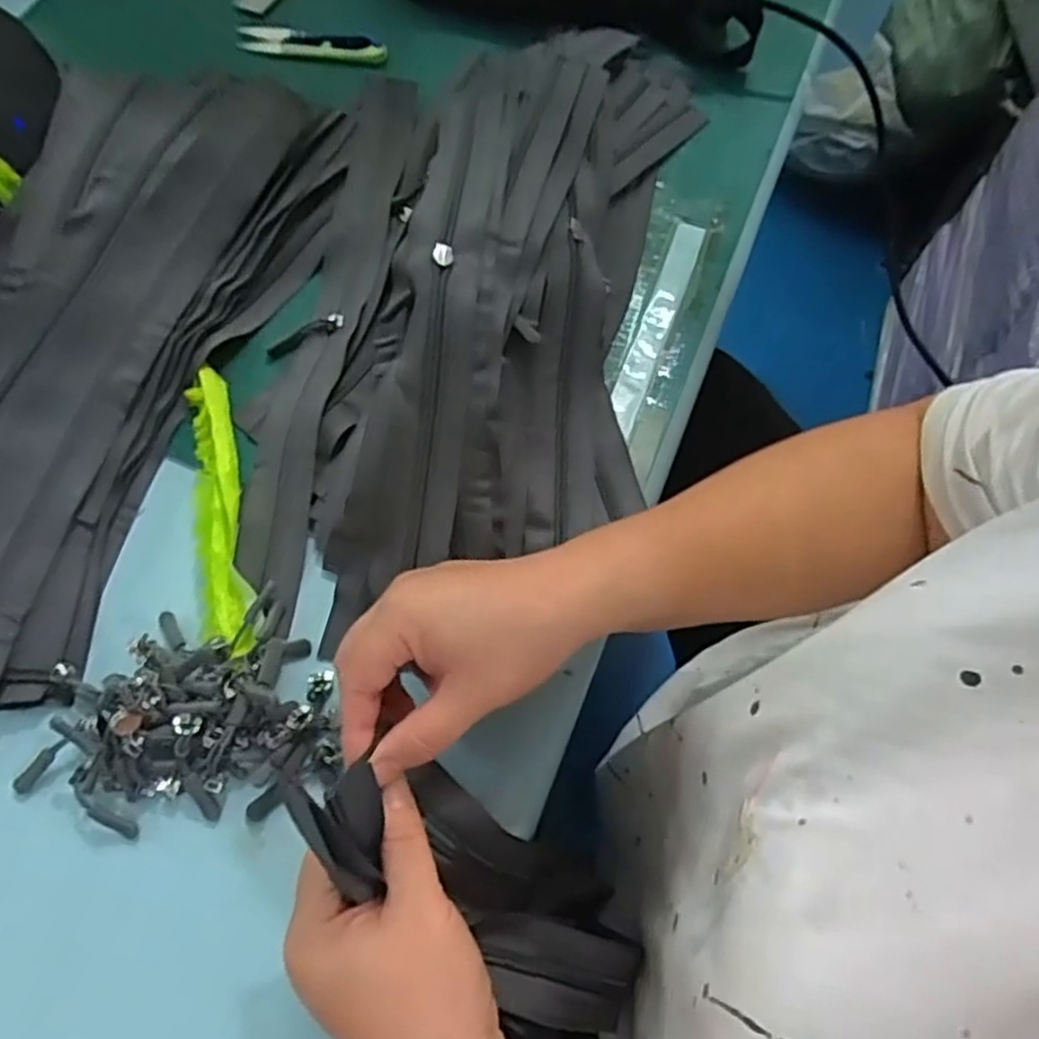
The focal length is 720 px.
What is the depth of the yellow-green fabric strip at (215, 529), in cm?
40.4
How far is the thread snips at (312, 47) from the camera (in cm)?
55.7
